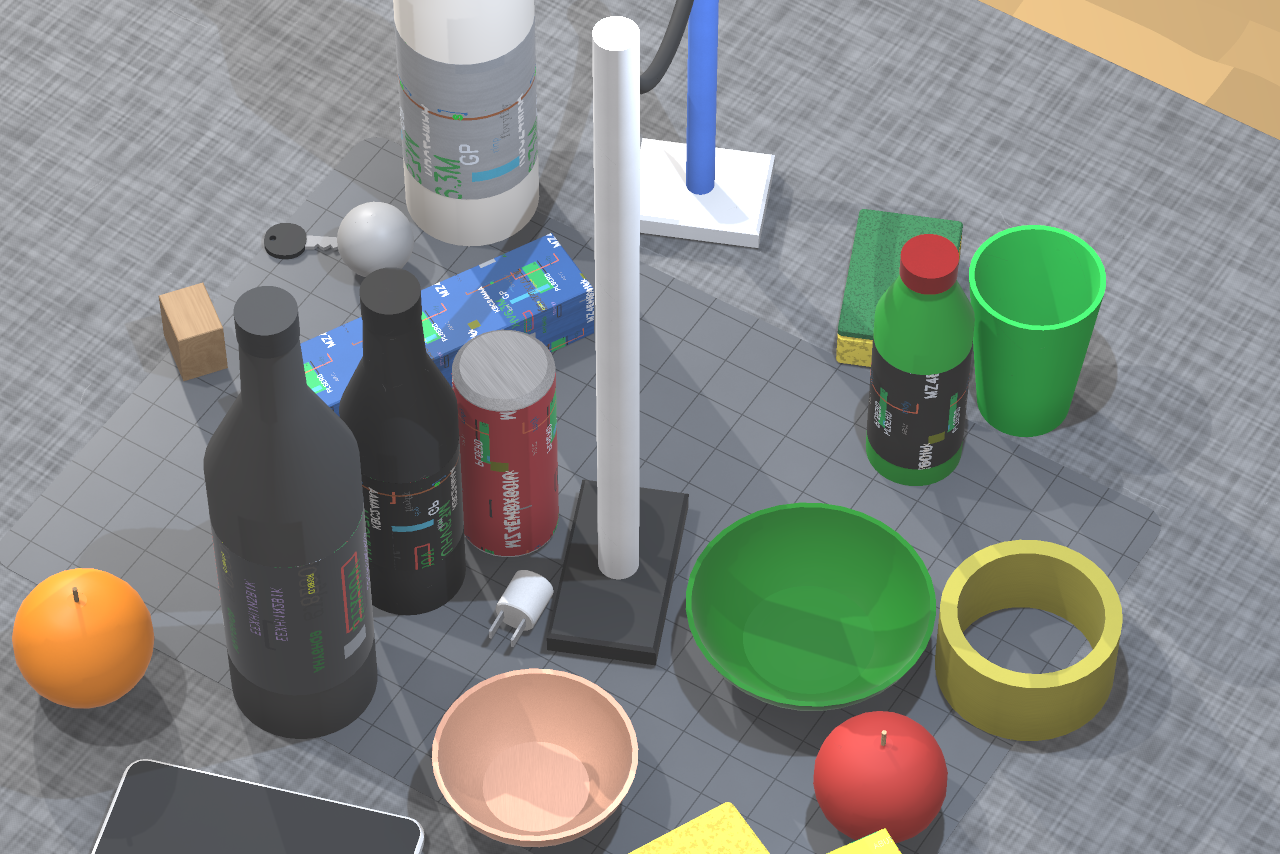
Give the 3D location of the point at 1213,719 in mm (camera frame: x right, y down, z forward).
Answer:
(297, 151, 2227)

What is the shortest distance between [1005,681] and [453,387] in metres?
0.32

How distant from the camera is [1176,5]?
338.9cm

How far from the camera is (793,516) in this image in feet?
7.44

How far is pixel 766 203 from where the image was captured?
2434mm

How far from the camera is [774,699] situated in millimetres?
2189

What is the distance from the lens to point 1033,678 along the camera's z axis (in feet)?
7.17

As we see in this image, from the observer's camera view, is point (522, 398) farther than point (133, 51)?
No

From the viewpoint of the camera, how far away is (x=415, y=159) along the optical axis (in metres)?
2.39

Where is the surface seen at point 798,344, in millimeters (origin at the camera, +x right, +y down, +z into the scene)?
(88, -46, 2380)

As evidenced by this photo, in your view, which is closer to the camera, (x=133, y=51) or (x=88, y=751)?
(x=88, y=751)

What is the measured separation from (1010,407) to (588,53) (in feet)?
1.20

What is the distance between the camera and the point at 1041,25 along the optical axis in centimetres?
337.5

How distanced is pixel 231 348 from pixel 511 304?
161 mm

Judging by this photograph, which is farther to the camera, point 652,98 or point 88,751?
point 652,98

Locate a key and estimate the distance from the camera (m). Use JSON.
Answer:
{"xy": [294, 241], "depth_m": 2.421}

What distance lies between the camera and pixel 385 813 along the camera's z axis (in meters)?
2.18

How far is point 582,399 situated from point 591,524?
9.8cm

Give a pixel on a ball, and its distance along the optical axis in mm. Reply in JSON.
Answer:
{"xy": [375, 238], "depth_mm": 2377}
